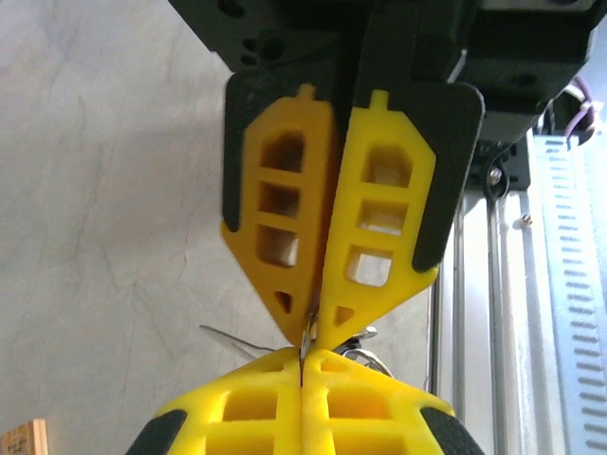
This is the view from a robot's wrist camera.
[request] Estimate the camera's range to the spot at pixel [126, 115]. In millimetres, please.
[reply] 469 mm
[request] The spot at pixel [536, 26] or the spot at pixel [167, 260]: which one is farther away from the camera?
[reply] the spot at pixel [167, 260]
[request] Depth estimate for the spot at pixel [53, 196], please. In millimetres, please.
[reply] 427 mm
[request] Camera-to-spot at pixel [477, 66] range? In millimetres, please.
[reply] 96 mm
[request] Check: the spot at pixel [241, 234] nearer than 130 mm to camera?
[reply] yes
